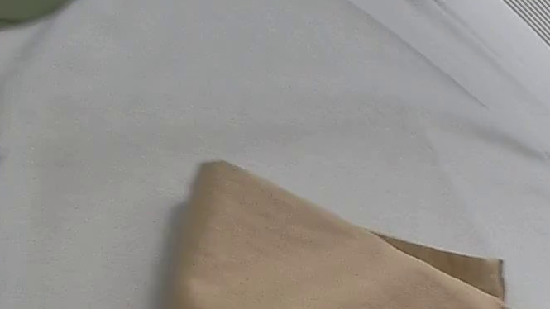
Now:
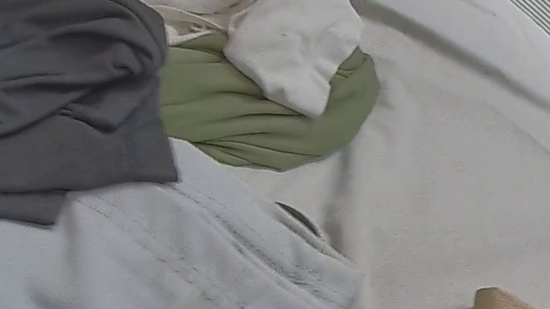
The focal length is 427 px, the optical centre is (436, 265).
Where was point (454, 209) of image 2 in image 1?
[204, 76]
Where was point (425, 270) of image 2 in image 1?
[126, 147]
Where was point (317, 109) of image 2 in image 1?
out of view
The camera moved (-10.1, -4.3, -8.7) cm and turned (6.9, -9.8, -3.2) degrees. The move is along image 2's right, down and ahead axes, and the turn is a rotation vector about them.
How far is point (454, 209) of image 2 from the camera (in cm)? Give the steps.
Same point in image 1: (204, 76)
Lens distortion: too large to triangulate
Estimated depth ≈ 33.0 cm
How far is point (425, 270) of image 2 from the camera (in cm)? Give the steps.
Same point in image 1: (126, 147)
Lens distortion: too large to triangulate
Estimated depth ≈ 27.9 cm
